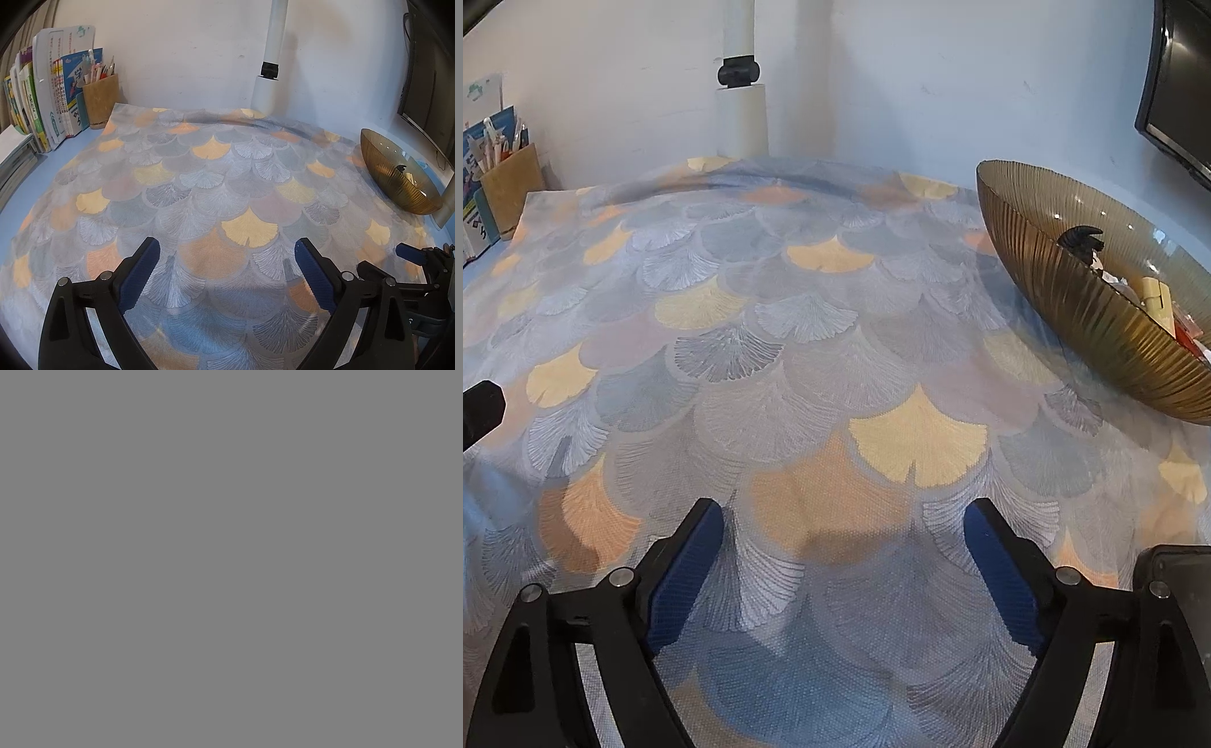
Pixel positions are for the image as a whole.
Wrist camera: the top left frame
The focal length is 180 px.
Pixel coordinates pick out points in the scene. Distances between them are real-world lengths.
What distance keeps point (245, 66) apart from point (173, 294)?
41.1cm

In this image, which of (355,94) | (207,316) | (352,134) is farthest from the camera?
(352,134)

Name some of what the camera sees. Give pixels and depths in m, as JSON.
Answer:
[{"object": "pen cup", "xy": [101, 99], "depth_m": 0.278}, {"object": "white post", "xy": [270, 71], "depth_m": 0.254}, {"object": "fan-patterned cloth", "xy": [205, 182], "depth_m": 0.210}]

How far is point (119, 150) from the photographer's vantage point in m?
0.25

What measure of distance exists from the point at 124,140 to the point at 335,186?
0.37 m

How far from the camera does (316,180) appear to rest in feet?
0.78

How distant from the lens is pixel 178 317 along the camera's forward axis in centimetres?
9.9

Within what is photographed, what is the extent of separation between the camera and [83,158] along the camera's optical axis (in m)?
0.23

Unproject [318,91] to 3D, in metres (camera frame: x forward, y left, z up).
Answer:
(0.324, -0.220, 0.236)

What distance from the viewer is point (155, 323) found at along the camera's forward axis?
9.2cm

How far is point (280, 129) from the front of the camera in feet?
1.00

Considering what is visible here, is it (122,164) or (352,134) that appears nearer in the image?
(122,164)

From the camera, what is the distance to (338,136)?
332 mm

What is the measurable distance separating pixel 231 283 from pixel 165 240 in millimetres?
69

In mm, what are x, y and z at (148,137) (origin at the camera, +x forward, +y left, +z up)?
(281, 137, 94)

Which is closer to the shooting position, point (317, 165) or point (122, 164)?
point (122, 164)

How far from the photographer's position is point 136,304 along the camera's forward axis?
100mm

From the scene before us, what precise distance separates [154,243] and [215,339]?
0.08 m
